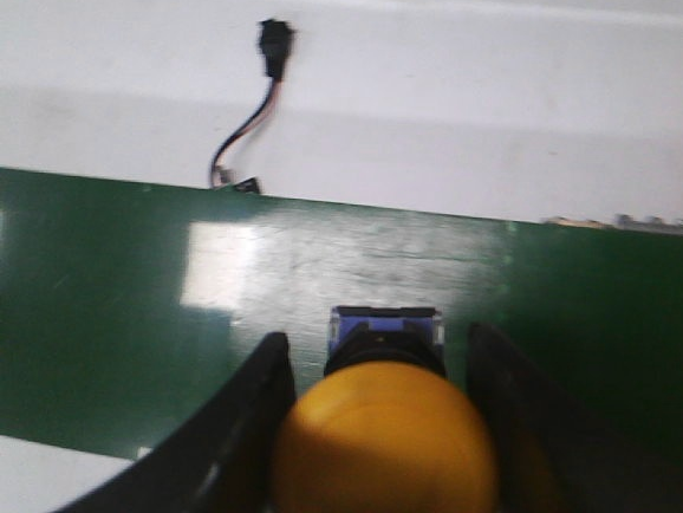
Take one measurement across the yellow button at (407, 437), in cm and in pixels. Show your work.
Physical size ≈ 2.7 cm
Endpoints: (279, 437), (489, 437)
Size in pixels = 489 - 279 = 210 px
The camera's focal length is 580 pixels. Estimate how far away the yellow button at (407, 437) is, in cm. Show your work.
Depth = focal length · physical size / size in pixels = 580 · 2.7 / 210 = 7.5 cm
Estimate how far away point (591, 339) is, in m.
0.280
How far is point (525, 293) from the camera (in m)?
0.289
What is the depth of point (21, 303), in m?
0.335
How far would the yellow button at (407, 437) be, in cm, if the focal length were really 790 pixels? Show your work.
Depth = focal length · physical size / size in pixels = 790 · 2.7 / 210 = 10.2 cm
